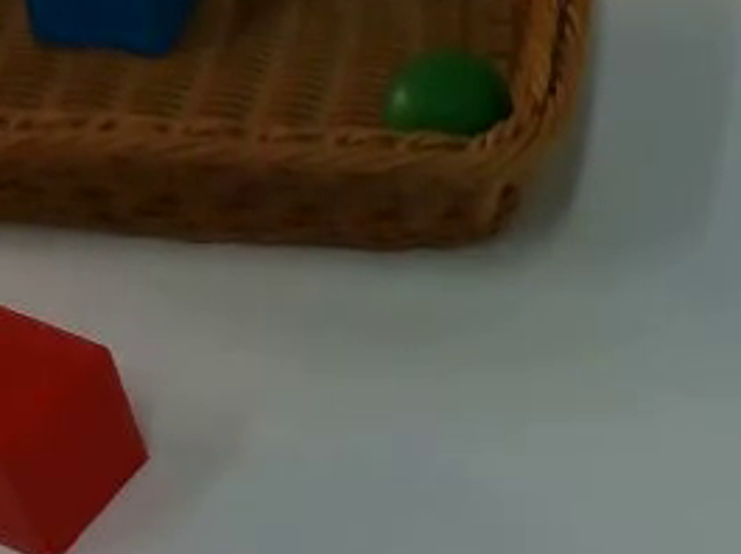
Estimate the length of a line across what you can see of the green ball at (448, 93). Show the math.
Real size ≈ 4.0 cm
Opposite edges: (387, 93), (507, 93)
Size in pixels = 507 - 387 = 120 px
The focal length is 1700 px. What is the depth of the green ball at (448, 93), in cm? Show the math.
Distance = focal length * real size / size in pixels = 1700 * 4.0 / 120 = 56.7 cm
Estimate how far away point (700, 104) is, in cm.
64.4
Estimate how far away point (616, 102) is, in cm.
64.6
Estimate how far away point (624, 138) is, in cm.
63.1
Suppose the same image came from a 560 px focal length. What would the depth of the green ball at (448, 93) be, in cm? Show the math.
Distance = focal length * real size / size in pixels = 560 * 4.0 / 120 = 18.7 cm
